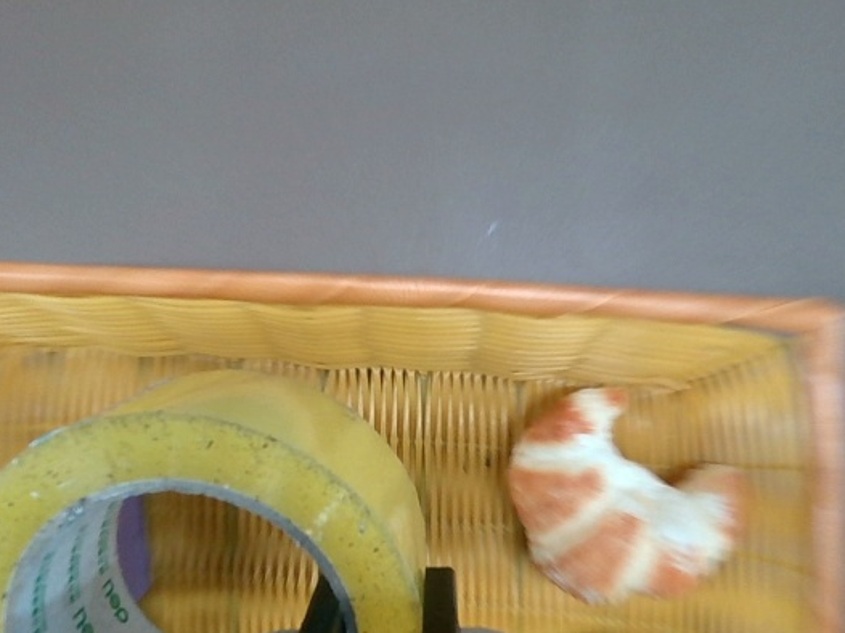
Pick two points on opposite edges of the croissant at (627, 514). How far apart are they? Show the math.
Actual size ≈ 9.5 cm
Opposite edges: (517, 441), (712, 571)
Size in pixels = sqrt((712 - 517)^2 + (571 - 441)^2) = 234 px
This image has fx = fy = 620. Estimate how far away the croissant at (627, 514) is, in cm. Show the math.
Distance from the camera = focal length * actual size / size in pixels = 620 * 9.5 / 234 = 25.2 cm
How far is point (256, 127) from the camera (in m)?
0.286
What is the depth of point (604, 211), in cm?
29.0
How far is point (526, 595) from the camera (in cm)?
29.9
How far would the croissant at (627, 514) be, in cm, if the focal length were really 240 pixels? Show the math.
Distance from the camera = focal length * actual size / size in pixels = 240 * 9.5 / 234 = 9.7 cm
